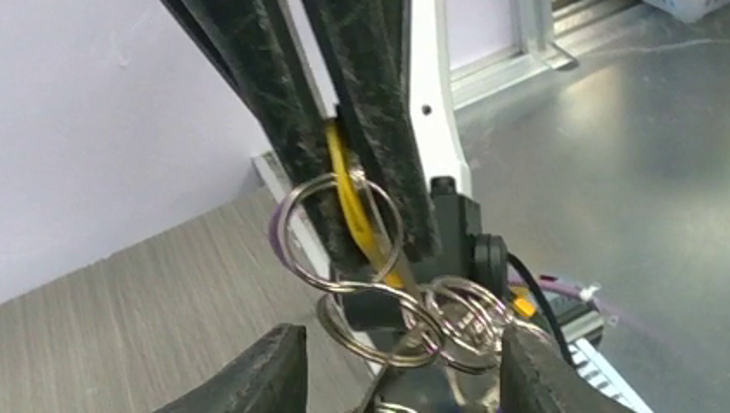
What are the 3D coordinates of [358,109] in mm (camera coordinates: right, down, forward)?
(-1, -14, 108)

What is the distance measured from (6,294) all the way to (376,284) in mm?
620

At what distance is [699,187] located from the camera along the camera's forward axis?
0.54 meters

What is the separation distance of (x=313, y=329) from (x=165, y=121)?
232 millimetres

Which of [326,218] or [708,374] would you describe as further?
[708,374]

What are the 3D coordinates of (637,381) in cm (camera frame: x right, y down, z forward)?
(16.3, 10.5, 43.2)

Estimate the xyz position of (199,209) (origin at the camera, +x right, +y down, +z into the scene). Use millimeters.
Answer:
(-150, 4, 695)

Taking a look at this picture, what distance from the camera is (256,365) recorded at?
11.7cm

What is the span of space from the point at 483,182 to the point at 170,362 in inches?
10.87

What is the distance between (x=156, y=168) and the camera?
2.147 feet

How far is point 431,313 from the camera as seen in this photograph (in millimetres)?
124

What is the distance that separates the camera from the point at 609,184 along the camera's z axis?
0.57m

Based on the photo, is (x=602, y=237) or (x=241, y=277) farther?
(x=241, y=277)

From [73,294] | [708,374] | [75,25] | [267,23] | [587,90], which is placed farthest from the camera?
[587,90]

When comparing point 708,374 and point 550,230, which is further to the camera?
point 550,230

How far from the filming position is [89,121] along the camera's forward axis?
612 millimetres

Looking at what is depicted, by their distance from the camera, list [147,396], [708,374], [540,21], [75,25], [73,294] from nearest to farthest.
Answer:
[708,374] → [147,396] → [75,25] → [73,294] → [540,21]

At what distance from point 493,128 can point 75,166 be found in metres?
0.35

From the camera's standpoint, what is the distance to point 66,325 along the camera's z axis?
59.1 cm

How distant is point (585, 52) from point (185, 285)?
425 mm

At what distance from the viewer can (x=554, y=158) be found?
605 mm

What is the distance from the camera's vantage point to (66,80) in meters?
0.59

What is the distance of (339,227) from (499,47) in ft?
2.17
